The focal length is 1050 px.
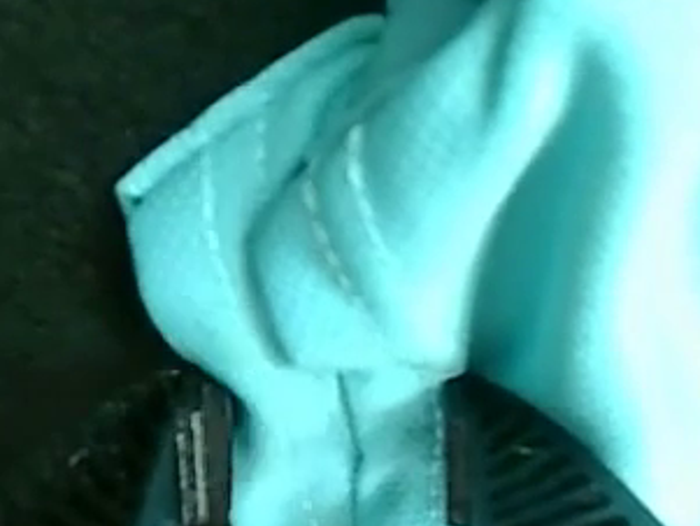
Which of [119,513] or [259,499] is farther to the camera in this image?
[259,499]

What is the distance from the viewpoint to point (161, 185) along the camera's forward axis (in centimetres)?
11.6

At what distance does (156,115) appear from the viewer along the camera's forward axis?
11.1cm

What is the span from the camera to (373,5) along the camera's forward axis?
108 mm

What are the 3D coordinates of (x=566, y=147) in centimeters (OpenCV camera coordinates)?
(2.1, -1.2, 10.7)

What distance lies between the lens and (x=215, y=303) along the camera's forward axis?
0.387 ft

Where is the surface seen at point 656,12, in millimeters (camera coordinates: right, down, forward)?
(28, -23, 98)

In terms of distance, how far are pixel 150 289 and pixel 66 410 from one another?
0.073 feet

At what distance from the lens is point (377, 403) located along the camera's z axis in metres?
0.125

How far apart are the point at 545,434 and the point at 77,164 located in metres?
0.058

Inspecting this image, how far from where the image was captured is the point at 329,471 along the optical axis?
5.09 inches

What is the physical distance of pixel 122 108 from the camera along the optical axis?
0.110m

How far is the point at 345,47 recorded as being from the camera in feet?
0.364

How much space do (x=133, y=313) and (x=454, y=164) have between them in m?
0.042
